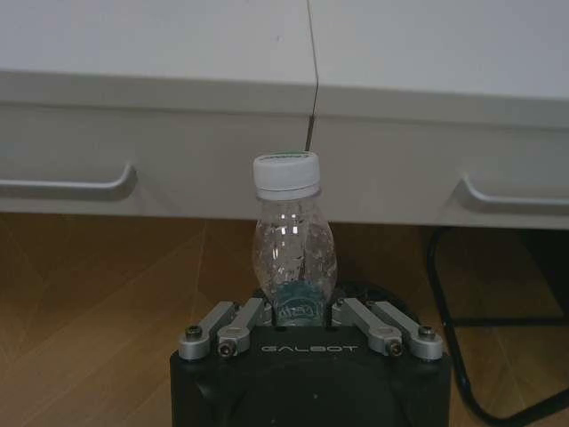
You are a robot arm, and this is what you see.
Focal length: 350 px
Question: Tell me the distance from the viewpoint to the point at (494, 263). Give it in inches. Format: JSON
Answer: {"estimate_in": 41.6}

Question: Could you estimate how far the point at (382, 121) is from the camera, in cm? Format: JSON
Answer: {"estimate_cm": 24.6}

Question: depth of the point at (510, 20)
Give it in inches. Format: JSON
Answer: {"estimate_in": 11.5}

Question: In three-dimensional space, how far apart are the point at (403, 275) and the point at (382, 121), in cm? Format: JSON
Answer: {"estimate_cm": 85.7}

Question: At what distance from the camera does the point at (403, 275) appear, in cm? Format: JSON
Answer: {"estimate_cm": 101.6}

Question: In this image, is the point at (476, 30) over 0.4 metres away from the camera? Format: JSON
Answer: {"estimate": false}

